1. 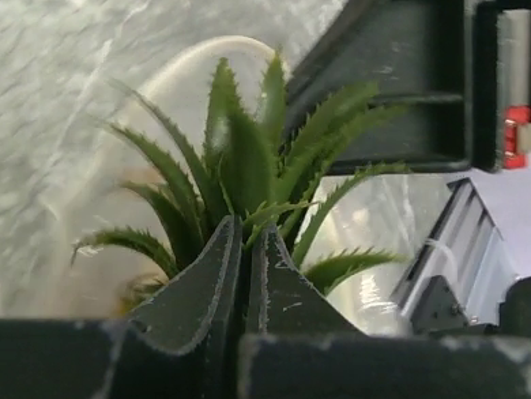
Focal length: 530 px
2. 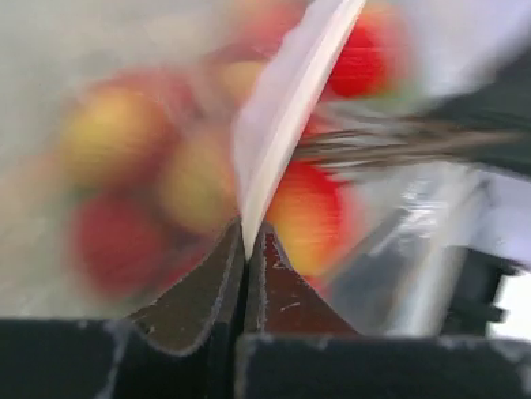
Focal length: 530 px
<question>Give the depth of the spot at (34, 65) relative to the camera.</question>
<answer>375 millimeters</answer>
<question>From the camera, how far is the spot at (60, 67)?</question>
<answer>387 millimeters</answer>
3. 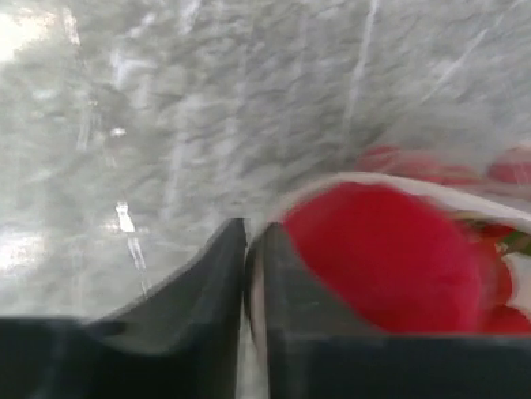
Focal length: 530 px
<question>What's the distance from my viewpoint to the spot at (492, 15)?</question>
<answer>345 millimeters</answer>
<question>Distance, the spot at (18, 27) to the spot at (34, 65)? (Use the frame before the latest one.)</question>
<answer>27 millimeters</answer>
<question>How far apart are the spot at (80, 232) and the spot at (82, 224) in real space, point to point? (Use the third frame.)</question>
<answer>5 millimeters</answer>
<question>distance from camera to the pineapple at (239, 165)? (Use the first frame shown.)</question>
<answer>165 millimeters</answer>
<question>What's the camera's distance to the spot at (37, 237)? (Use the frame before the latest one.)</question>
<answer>372 millimeters</answer>
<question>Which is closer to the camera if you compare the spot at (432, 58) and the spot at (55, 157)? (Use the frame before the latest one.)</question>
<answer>the spot at (55, 157)</answer>
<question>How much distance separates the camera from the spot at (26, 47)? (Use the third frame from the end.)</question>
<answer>269 millimeters</answer>
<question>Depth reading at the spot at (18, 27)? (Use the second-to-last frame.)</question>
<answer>369 millimeters</answer>
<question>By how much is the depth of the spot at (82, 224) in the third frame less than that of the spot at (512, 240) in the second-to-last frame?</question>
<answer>469 millimeters</answer>
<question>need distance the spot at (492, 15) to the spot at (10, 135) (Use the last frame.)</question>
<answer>308 millimeters</answer>
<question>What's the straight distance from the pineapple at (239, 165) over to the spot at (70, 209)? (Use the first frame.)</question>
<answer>130 millimeters</answer>
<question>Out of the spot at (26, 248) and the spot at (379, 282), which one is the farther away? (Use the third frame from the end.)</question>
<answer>the spot at (379, 282)</answer>
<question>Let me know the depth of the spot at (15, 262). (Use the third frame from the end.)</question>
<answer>235 millimeters</answer>
